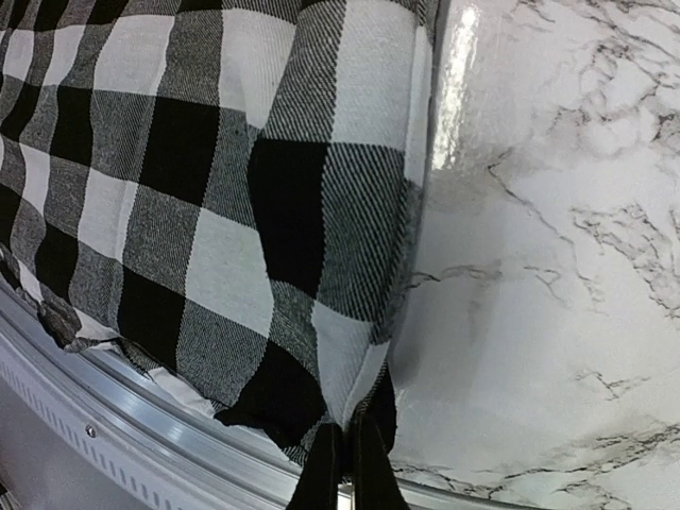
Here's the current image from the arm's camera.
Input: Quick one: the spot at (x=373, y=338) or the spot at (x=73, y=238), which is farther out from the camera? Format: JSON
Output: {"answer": "spot at (x=73, y=238)"}
